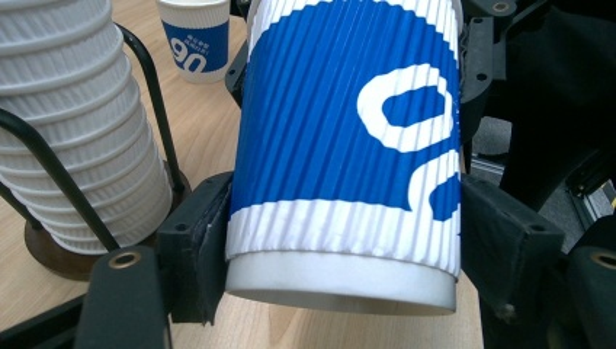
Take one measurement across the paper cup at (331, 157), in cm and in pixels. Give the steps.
True span ≈ 5.2 cm
Edges: (237, 157), (458, 157)
Apparent span = 458 - 237 = 221 px
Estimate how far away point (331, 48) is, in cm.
6.9
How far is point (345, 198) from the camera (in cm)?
6.2
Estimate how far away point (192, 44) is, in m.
0.336
